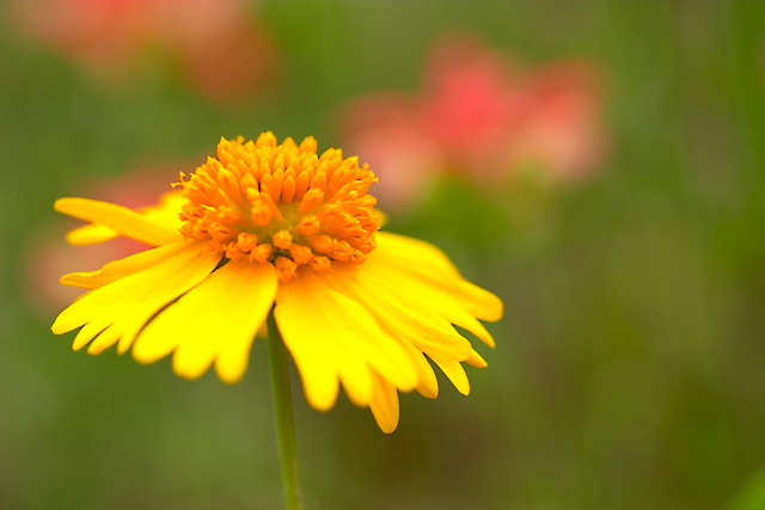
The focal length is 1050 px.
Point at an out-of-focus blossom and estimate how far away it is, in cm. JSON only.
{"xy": [479, 121], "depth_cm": 17.6}
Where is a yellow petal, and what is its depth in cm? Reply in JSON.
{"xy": [135, 299], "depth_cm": 8.8}
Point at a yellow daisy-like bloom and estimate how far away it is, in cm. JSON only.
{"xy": [282, 269], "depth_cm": 8.9}
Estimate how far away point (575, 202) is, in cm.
23.2
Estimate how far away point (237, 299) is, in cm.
8.5
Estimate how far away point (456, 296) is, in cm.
10.0
